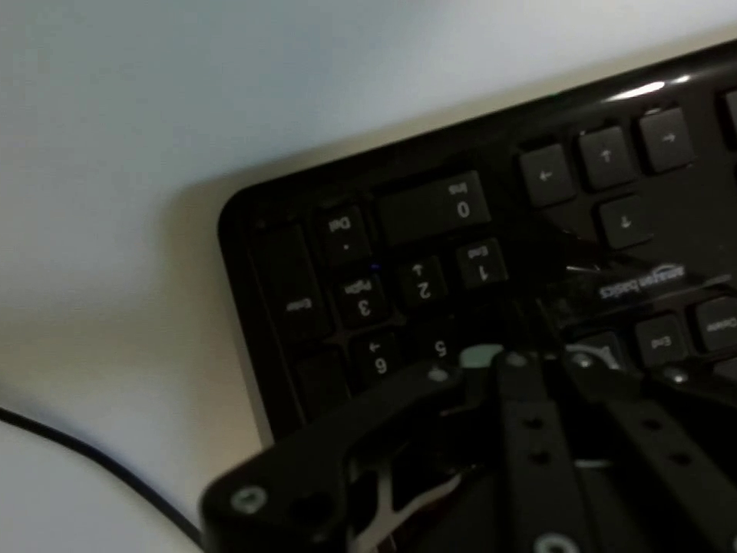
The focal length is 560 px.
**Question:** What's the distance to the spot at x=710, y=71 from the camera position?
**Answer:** Maybe 6.5 inches.

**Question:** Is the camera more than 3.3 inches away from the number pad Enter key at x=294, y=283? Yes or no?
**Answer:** Yes.

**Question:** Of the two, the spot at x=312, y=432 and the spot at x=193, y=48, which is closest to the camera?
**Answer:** The spot at x=312, y=432 is the nearer one.

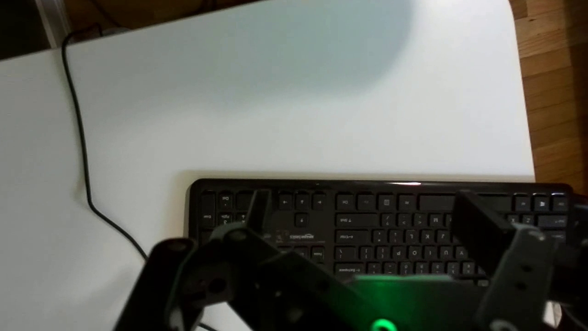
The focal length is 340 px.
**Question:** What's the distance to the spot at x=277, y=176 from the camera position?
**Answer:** Maybe 15.1 inches.

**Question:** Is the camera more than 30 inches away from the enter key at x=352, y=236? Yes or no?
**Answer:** No.

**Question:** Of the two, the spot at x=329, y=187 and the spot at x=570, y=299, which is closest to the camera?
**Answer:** The spot at x=570, y=299 is the nearer one.

